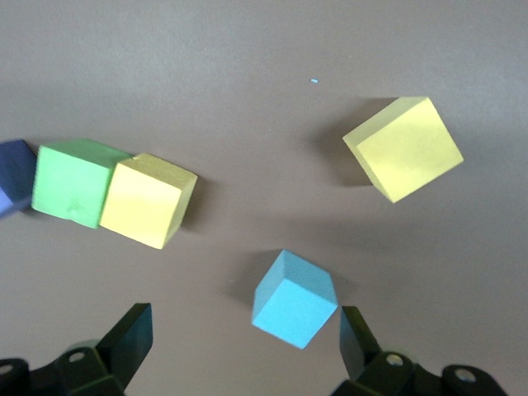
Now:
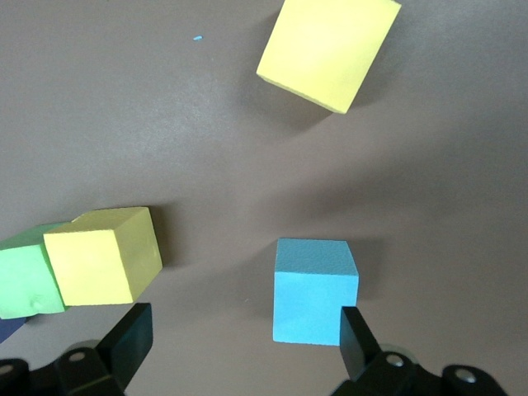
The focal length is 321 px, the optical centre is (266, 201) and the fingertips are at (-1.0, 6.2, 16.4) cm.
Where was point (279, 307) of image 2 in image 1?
[270, 303]
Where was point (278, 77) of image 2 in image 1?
[369, 159]
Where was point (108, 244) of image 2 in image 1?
[170, 199]
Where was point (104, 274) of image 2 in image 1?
[151, 218]
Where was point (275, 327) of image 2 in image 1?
[258, 315]
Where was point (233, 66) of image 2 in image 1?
[325, 115]
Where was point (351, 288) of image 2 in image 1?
[329, 312]
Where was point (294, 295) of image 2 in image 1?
[286, 299]
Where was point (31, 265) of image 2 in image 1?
[90, 180]
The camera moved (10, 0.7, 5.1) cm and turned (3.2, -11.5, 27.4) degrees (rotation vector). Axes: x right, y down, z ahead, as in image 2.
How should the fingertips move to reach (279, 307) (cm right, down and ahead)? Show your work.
In image 1: (270, 303)
Lens distortion: small
Corrected for the turn = (270, 303) rotated by (-3.2, 11.5, -27.4) degrees = (388, 297)
Parallax in x = 388 - 279 = 109 px
Pixels from centre = 388 - 266 = 122 px
Depth = (focal length * move right - pixels from centre * move ahead) / parallax = (321 * 10 - 122 * 5.1) / 109 = (3210 - 622.2) / 109 = 2587.8 / 109 = 23.7 cm
Right of the camera = (x - centre x) * depth / focal length = (279 - 266) * 23.7 / 321 = 1.0 cm
Down from the camera = (y - centre y) * depth / focal length = (307 - 201) * 23.7 / 321 = 7.8 cm
From the fingertips = (right, down, depth) - fingertips = (1.0, 7.8, 23.7) - (-1.0, 6.2, 16.4) = (2.0, 1.6, 7.3) cm
Would the fingertips close on that exact spot? no
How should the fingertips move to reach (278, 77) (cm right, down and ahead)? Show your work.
In image 1: (369, 159)
Lens distortion: small
Corrected for the turn = (369, 159) rotated by (-3.2, 11.5, -27.4) degrees = (412, 112)
Parallax in x = 412 - 278 = 134 px
Pixels from centre = 412 - 266 = 146 px
Depth = (focal length * move right - pixels from centre * move ahead) / parallax = (321 * 10 - 146 * 5.1) / 134 = (3210 - 744.6) / 134 = 2465.4 / 134 = 18.4 cm
Right of the camera = (x - centre x) * depth / focal length = (278 - 266) * 18.4 / 321 = 0.7 cm
Down from the camera = (y - centre y) * depth / focal length = (77 - 201) * 18.4 / 321 = -7.1 cm
From the fingertips = (right, down, depth) - fingertips = (0.7, -7.1, 18.4) - (-1.0, 6.2, 16.4) = (1.7, -13.3, 2.0) cm
Would the fingertips close on that exact spot? no
